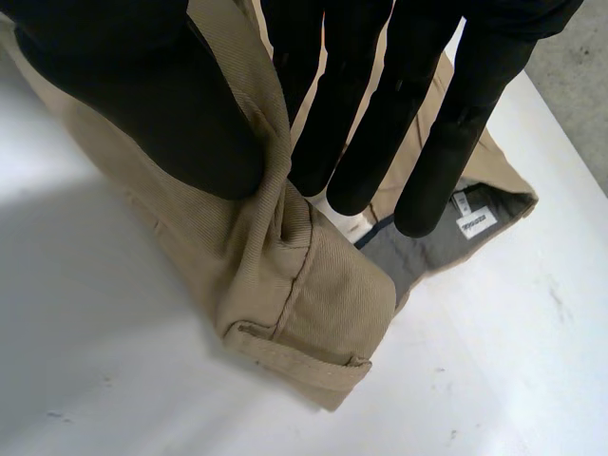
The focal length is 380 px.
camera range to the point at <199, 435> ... 13.5 cm.
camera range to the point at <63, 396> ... 11.7 cm.
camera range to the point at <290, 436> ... 15.3 cm.
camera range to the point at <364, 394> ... 18.4 cm.
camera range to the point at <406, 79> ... 12.2 cm.
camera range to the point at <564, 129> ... 61.5 cm.
